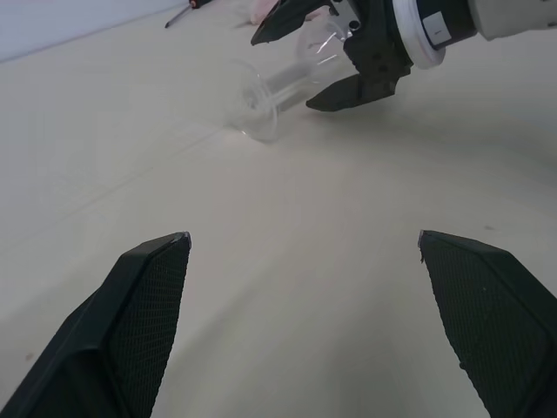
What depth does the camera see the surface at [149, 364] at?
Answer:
Measured from the camera, the surface at [149, 364] is 70 millimetres away.
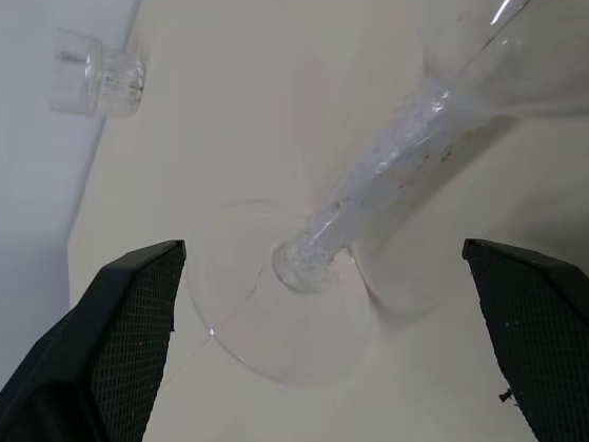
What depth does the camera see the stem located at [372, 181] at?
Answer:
Measured from the camera, the stem located at [372, 181] is 142 millimetres away.
